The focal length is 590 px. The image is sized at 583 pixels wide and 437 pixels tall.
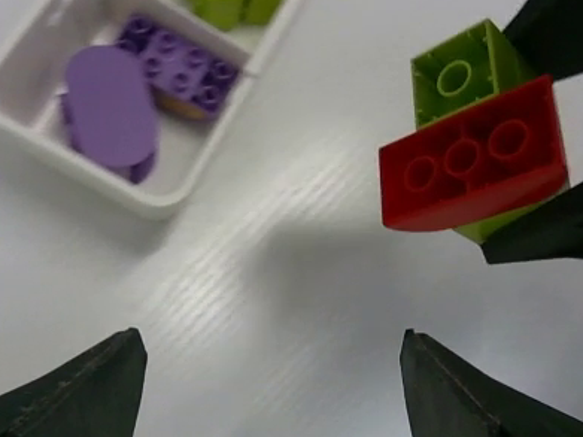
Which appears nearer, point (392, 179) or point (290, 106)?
point (392, 179)

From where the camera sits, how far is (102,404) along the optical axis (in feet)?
0.38

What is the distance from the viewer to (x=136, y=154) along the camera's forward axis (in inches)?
11.13

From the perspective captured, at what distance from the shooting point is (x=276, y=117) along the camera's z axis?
343 millimetres

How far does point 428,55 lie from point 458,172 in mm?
50

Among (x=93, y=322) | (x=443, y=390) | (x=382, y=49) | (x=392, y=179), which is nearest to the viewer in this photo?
(x=443, y=390)

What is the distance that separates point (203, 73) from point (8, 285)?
0.14m

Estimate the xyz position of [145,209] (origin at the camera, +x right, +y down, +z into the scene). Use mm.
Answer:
(-67, -4, 271)

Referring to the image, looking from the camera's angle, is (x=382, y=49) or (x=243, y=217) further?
(x=382, y=49)

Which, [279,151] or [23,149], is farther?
[279,151]

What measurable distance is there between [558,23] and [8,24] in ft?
0.88

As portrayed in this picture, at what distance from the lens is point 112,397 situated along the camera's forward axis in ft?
0.41

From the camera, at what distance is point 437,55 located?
0.692 feet

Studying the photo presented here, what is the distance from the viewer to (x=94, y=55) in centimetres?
29.2

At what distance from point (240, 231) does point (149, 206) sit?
7.1cm

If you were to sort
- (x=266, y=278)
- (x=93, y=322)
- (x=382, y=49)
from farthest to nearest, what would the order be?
(x=382, y=49)
(x=266, y=278)
(x=93, y=322)

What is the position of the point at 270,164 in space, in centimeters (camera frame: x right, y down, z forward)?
(-1.2, -3.0, 33.3)

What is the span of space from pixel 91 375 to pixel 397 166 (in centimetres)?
12.9

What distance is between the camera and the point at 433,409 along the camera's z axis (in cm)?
11.5

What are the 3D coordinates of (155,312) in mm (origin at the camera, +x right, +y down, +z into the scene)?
(-69, 48, 294)

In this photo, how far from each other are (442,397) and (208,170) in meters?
0.23

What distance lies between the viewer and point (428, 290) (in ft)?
1.10

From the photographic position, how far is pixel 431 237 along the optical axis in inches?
13.60
